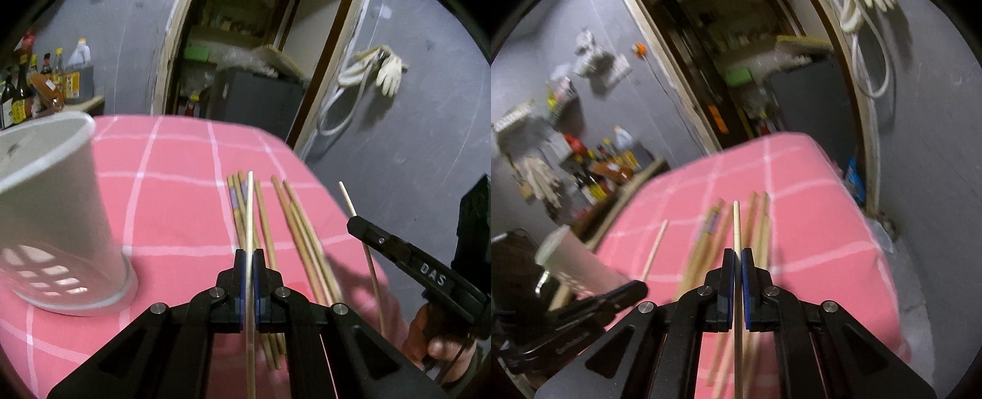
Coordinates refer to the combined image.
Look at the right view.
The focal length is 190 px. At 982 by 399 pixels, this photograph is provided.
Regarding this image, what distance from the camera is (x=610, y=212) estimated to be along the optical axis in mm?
559

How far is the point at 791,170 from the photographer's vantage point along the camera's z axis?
0.266 m

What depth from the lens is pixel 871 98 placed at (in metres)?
0.524

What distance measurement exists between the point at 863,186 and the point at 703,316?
45.15 inches

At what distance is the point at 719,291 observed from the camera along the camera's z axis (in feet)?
0.259

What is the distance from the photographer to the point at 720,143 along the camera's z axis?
2.781ft

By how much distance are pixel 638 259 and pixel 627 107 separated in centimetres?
76.2

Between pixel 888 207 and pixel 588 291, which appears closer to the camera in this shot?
pixel 588 291

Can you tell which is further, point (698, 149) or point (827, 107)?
point (827, 107)

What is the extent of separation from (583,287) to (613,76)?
87.9 cm

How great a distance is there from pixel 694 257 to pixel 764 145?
0.265 m

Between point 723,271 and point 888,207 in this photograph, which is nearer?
point 723,271

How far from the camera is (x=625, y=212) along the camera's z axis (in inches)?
16.57

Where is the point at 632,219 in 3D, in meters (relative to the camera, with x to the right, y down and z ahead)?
(-0.225, 0.033, 0.372)

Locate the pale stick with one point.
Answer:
(737, 227)

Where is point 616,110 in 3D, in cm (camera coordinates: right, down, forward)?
(-56.0, -45.2, 68.9)

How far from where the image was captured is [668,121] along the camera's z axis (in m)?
0.725

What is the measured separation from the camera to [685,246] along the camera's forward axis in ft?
0.816
